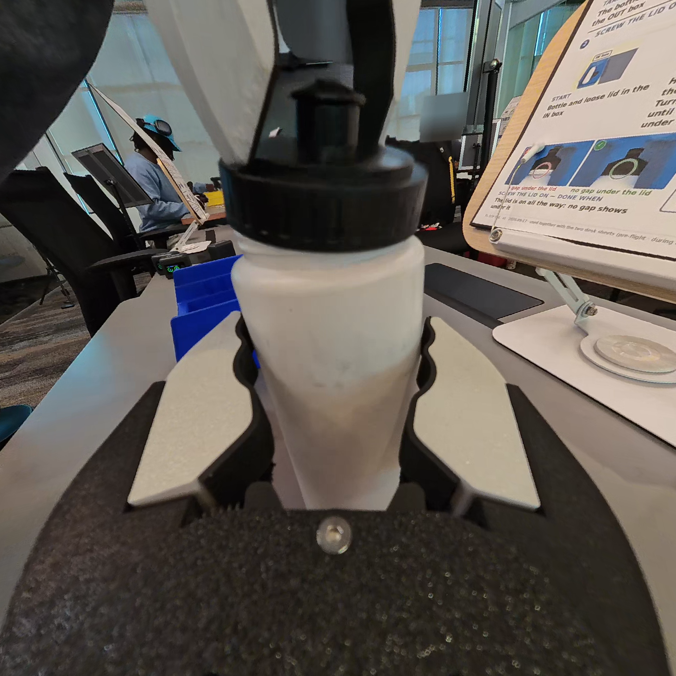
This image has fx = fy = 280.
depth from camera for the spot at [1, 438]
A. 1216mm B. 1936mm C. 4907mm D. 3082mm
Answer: A
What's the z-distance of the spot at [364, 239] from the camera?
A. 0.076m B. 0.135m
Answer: A
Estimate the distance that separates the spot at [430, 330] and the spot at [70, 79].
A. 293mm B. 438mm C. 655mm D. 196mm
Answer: D
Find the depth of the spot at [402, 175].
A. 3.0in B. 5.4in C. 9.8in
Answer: A
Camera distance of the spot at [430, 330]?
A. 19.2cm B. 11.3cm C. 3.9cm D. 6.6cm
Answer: B
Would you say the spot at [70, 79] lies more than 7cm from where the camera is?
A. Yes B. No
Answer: A
